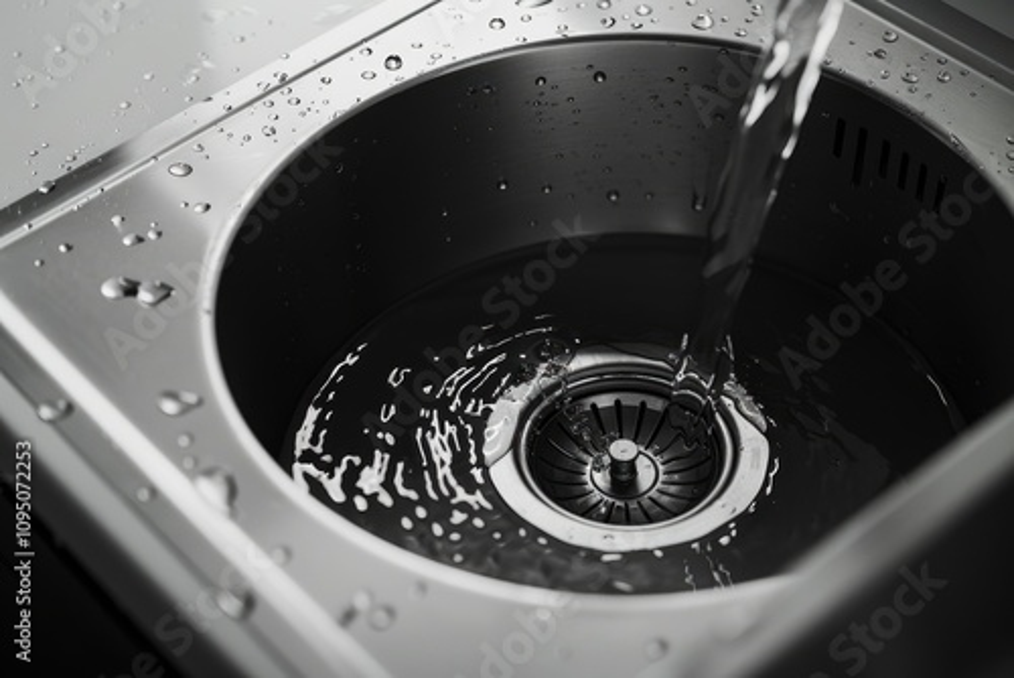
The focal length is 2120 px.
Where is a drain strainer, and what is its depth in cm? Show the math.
Location: (621, 455)
Opposite edges: (487, 435), (765, 476)
Apparent size = √((765 - 487)² + (476 - 435)²) = 281 px
Actual size ≈ 11.3 cm
Distance = focal length · actual size / apparent size = 2120 · 11.3 / 281 = 85.3 cm
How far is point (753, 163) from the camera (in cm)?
82.6
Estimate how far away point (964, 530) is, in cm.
65.2
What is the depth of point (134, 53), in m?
0.899
